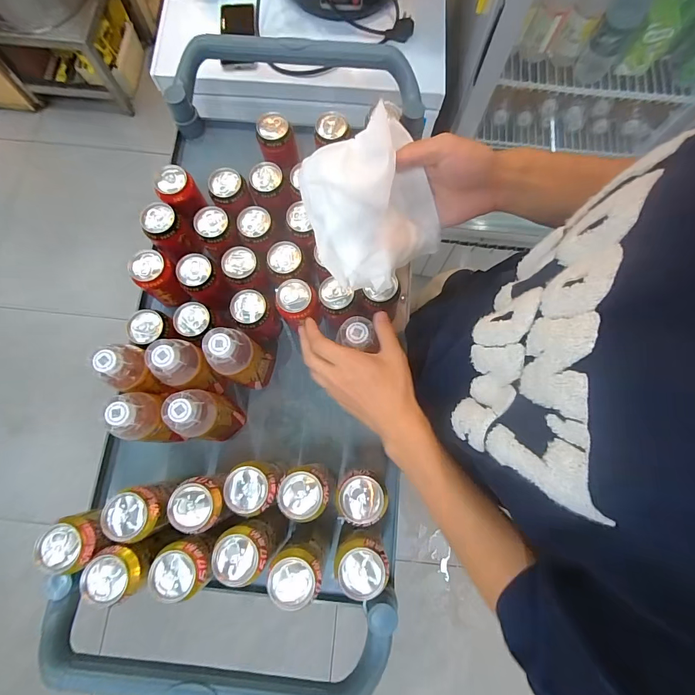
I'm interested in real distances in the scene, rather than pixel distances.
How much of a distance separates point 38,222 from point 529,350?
2.030 m

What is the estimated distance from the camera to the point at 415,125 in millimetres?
691

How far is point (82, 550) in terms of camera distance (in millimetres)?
442

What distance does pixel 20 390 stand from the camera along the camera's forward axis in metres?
1.468

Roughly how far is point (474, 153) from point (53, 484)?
6.232ft

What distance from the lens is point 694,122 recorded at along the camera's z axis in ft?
2.758

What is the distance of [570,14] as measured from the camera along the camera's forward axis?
2.475ft

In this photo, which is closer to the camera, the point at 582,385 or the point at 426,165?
the point at 582,385

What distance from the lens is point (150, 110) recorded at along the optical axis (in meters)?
1.714

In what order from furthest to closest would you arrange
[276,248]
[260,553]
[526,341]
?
[276,248] > [260,553] > [526,341]

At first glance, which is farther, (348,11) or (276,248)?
(348,11)

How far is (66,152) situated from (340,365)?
1.952 m

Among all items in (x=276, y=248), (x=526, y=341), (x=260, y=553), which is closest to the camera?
(x=526, y=341)

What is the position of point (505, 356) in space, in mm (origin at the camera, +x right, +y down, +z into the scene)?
(127, 7, 301)

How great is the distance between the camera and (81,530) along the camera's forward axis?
45.1cm

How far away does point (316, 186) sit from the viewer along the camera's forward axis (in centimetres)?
37.5

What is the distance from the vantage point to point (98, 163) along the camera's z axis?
1.672 metres

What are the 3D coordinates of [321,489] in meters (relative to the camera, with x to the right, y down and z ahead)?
(-0.032, 0.175, 0.461)

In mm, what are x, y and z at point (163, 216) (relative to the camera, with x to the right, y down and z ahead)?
(-298, -212, 606)

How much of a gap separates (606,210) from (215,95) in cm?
88.6

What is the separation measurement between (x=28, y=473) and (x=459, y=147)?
190.1cm

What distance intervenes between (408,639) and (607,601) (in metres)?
1.570

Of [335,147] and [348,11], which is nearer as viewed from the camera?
[335,147]
